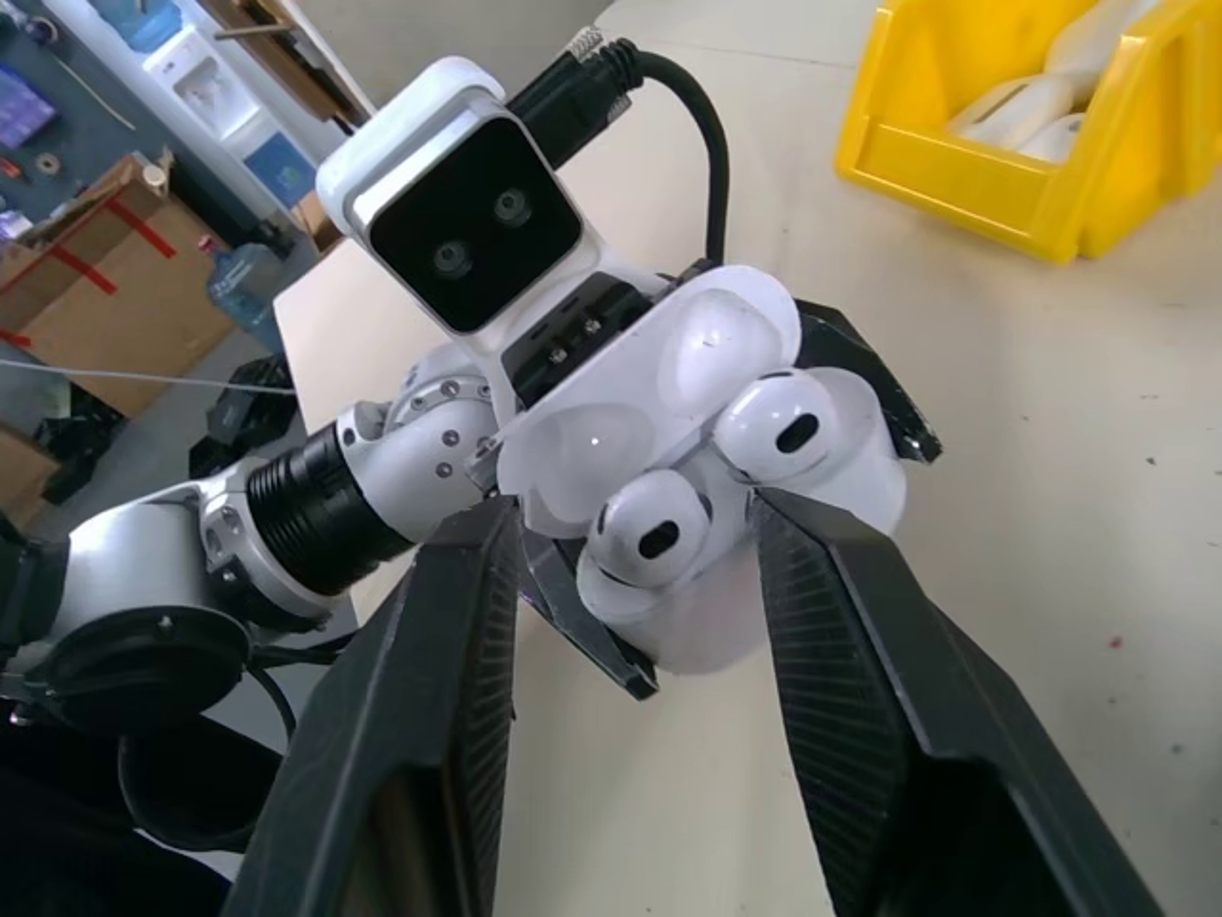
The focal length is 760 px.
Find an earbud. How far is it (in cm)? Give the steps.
Location: (778, 428)
Endpoints: (737, 470), (822, 384)
Apparent span = sqrt((822 - 737)**2 + (470 - 384)**2) = 121 px
Physical span ~ 2.0 cm
Depth = focal length * physical span / apparent span = 760 * 2.0 / 121 = 12.6 cm
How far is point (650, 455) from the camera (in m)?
0.128
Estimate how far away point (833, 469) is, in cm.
13.2
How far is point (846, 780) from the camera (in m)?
0.068
